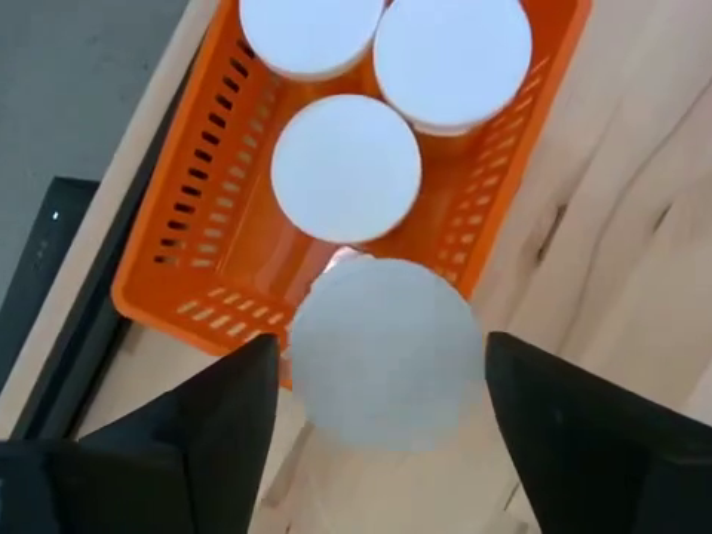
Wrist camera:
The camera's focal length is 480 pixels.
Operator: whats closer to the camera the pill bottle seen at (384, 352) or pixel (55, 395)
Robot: pill bottle seen at (384, 352)
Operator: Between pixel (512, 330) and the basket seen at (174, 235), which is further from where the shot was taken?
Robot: pixel (512, 330)
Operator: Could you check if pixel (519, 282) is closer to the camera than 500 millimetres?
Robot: Yes
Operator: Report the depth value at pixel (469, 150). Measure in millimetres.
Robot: 190
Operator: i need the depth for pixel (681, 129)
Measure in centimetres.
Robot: 19.4
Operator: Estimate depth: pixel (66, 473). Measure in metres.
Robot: 0.038
